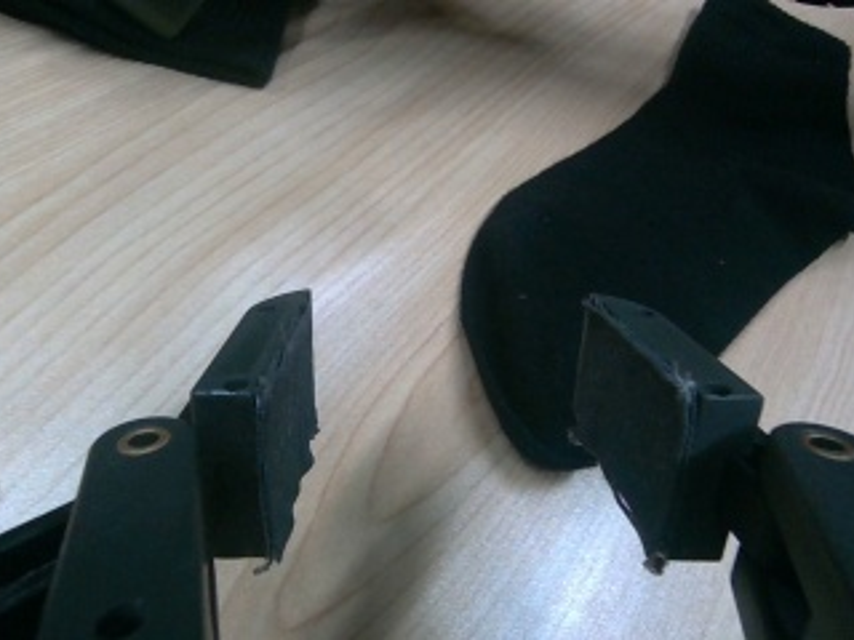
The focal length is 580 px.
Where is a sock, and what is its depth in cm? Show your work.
Position in the image: (676, 220)
Opposite edges: (595, 143), (743, 322)
Size in the image = sqrt((743 - 595)^2 + (322 - 143)^2) = 232 px
Actual size: about 8.0 cm
Distance = focal length * actual size / size in the image = 580 * 8.0 / 232 = 20.0 cm
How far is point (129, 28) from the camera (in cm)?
18.8
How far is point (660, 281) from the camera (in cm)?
17.9
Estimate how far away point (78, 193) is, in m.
0.16
